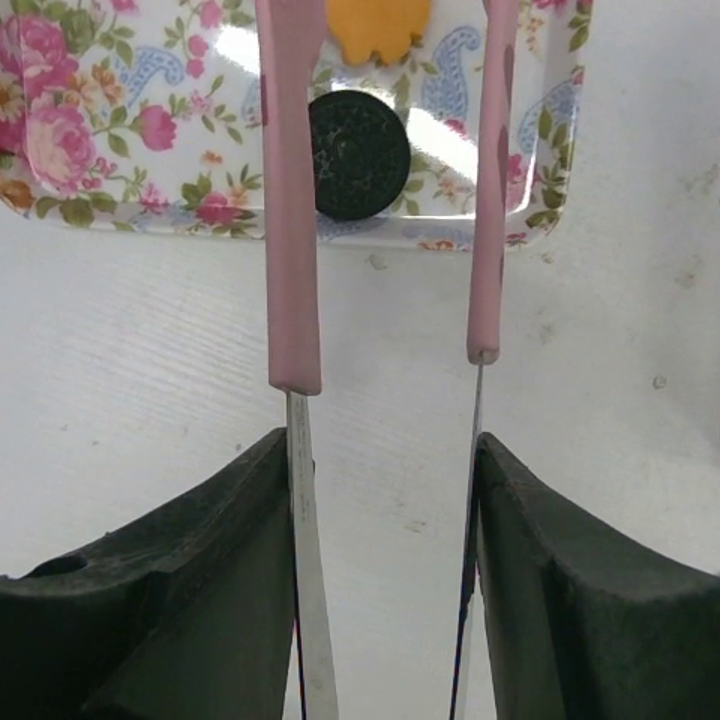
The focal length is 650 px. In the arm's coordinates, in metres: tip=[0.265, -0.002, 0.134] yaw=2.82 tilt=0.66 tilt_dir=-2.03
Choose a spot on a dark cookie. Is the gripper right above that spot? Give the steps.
Dark cookie: at (360, 134)
Spot straight below the gripper: (365, 339)
Gap right in the image ≈ -0.002 m
Gap up in the image ≈ 0.079 m
Image right, in the arm's axes = (cos(yaw), sin(yaw)) = (cos(2.82), sin(2.82)) = (-0.949, 0.316)
Image up, in the arm's axes = (-sin(yaw), cos(yaw)) = (-0.316, -0.949)
Move = gap right · image right + gap up · image up = -0.002 · (-0.949, 0.316) + 0.079 · (-0.316, -0.949) = (-0.023, -0.076) m
New position = tip + move = (0.265, -0.002) + (-0.023, -0.076) = (0.242, -0.078) m
Distance to move = √((-0.023)² + (-0.076)²) = 0.079 m
Lined up (within 0.02 m)? 0.079 ≥ 0.02, so no
